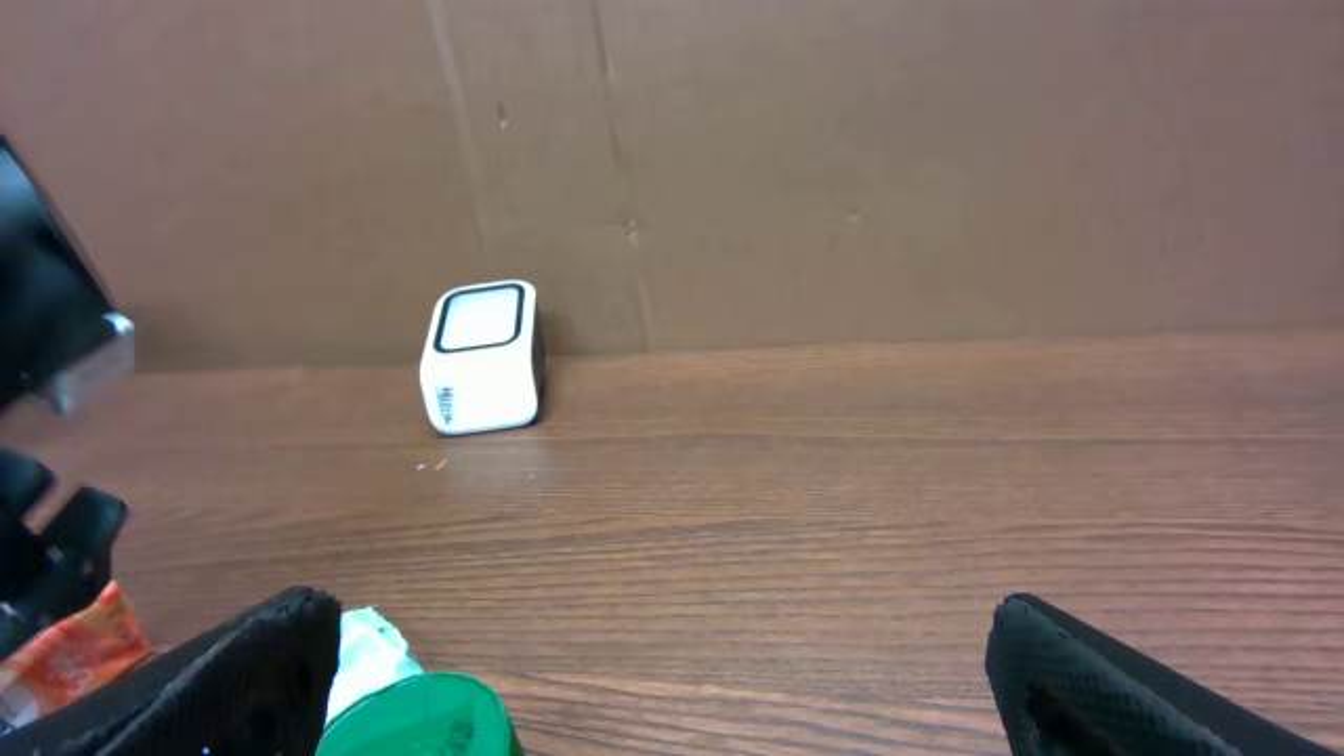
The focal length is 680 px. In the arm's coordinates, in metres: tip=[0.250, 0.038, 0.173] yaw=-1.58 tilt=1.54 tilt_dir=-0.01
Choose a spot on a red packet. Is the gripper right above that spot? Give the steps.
Red packet: pixel (91, 647)
Going straight down, the gripper lands: below the image
Offset right in the image ≈ -0.318 m
Offset up in the image ≈ 0.178 m
Image right, in the arm's axes = (cos(yaw), sin(yaw)) = (cos(-1.58), sin(-1.58)) = (-0.009, -1.000)
Image up, in the arm's axes = (-sin(yaw), cos(yaw)) = (1.000, -0.009)
Move = offset right * image right + offset up * image up = -0.318 * (-0.009, -1.000) + 0.178 * (1.000, -0.009) = (0.181, 0.316) m
Target = tip + move = (0.250, 0.038) + (0.181, 0.316) = (0.431, 0.354) m
Distance to move = sqrt(0.181^2 + 0.316^2) = 0.364 m
Lined up (within 0.02 m)? 0.364 >= 0.02, so no
